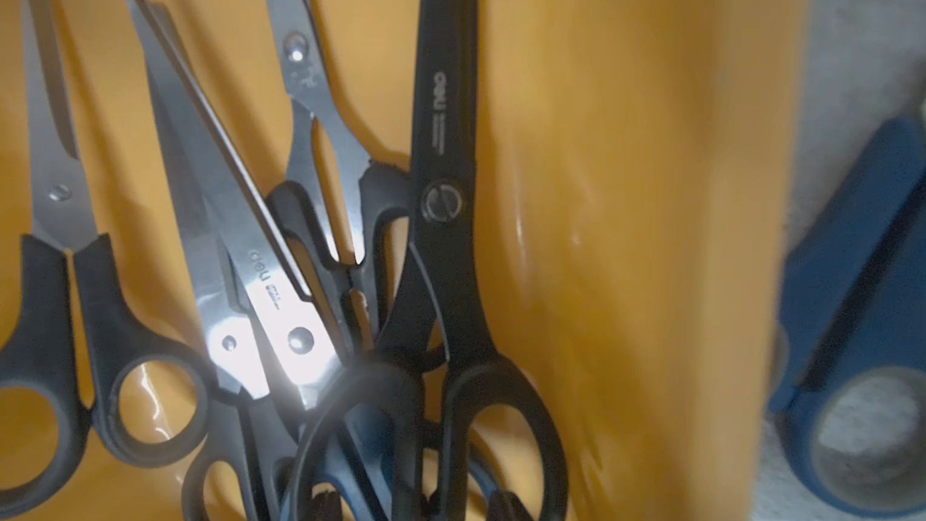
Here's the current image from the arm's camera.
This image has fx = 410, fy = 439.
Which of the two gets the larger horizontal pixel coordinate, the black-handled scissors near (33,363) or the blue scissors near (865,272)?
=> The blue scissors
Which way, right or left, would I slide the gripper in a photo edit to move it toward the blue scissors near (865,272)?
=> Right
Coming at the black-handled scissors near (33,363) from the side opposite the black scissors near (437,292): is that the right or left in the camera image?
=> Left
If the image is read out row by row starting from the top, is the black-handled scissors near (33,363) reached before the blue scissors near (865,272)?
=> No
